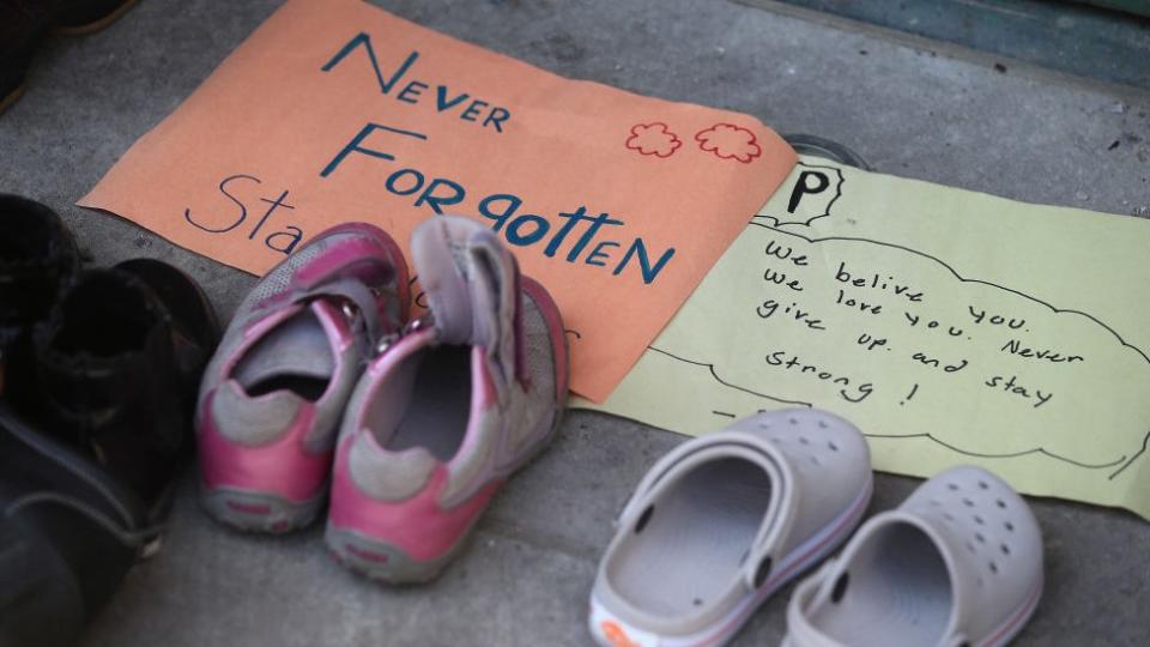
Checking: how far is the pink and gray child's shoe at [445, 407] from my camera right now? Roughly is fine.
101 cm.
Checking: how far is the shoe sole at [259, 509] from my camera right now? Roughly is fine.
95 cm.
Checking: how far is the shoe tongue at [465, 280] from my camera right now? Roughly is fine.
96 cm.
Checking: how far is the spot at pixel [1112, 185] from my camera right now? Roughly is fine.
120 cm.
